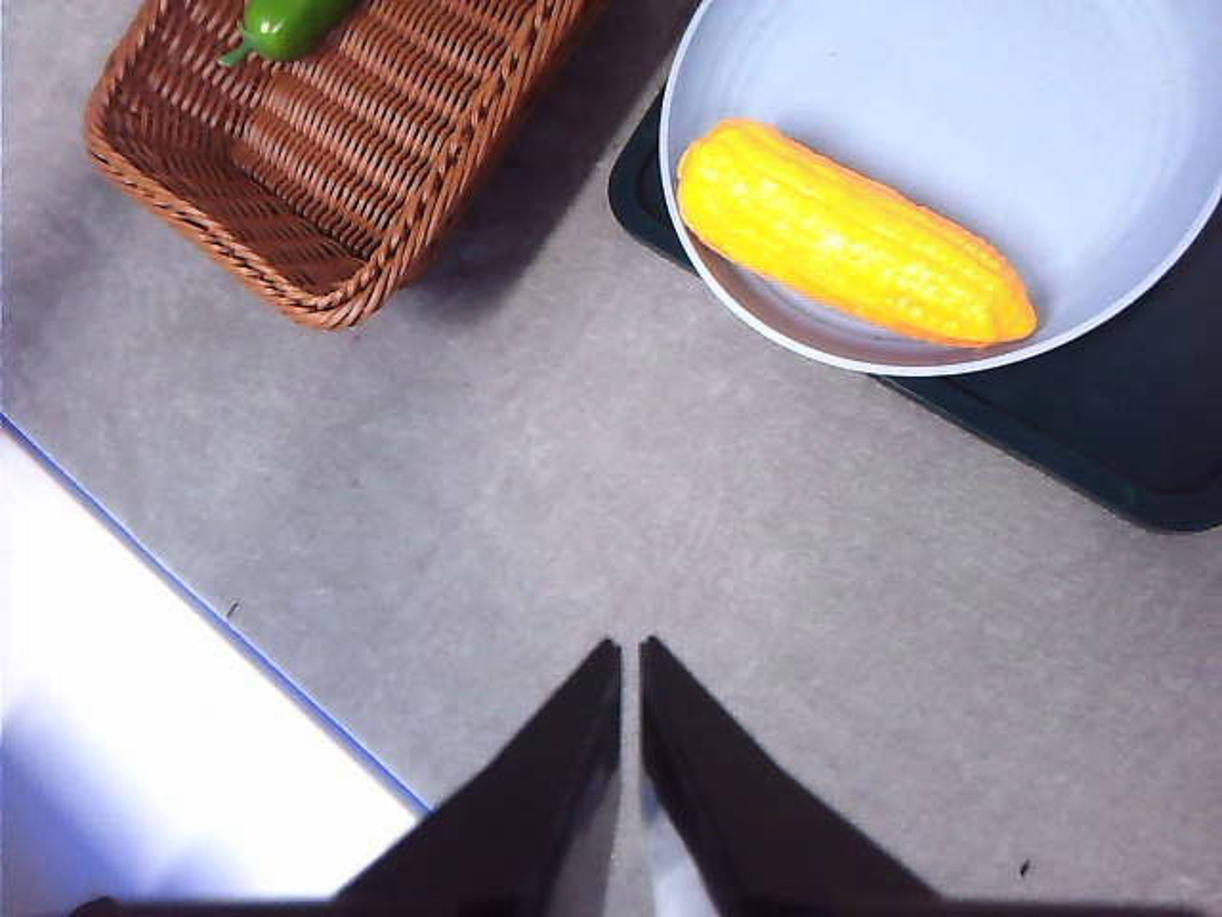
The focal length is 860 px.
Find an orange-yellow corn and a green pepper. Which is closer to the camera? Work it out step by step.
Orange-yellow corn: at (791, 214), depth ~ 30.6 cm
Green pepper: at (281, 29), depth ~ 39.9 cm
Depths: 30.6 < 39.9
Closer: orange-yellow corn
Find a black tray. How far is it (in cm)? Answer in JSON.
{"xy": [1114, 411], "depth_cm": 30.2}
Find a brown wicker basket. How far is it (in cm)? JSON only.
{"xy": [319, 172], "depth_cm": 41.5}
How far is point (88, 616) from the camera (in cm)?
43.1
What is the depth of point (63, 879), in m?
0.413
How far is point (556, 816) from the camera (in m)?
0.076
